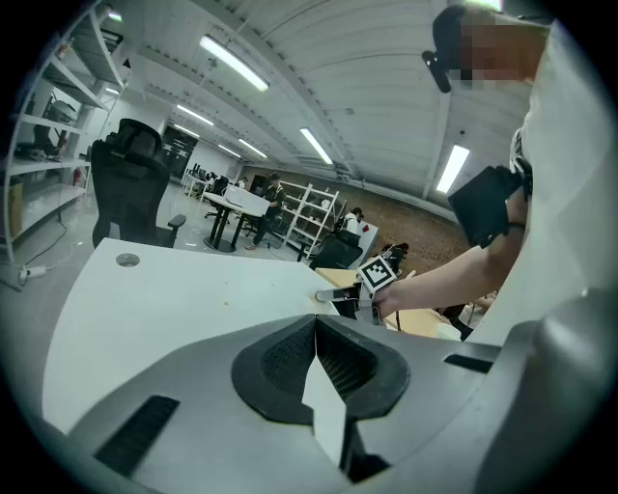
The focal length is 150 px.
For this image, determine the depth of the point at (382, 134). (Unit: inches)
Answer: about 79.9 inches
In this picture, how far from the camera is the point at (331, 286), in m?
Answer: about 0.667 meters
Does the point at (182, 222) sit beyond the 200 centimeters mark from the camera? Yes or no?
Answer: no
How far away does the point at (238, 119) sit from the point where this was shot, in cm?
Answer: about 315.8 centimeters
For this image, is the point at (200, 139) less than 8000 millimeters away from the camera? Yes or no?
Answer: yes
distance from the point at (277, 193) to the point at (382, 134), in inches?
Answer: about 88.1 inches
